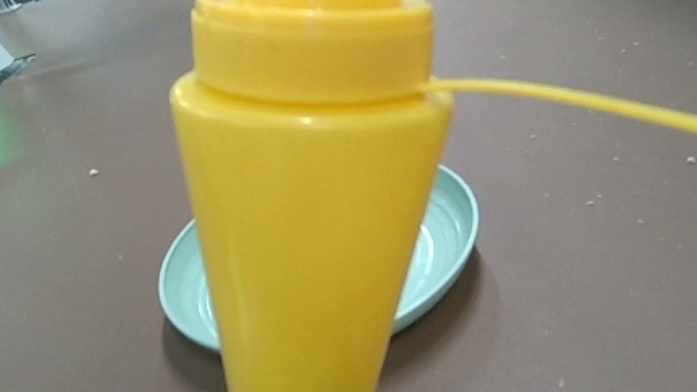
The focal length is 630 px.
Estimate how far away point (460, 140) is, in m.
0.502
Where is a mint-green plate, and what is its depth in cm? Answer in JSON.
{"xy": [448, 235], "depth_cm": 38.6}
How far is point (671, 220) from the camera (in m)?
0.367
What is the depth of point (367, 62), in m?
0.072
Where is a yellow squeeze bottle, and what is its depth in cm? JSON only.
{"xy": [310, 129], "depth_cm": 7.1}
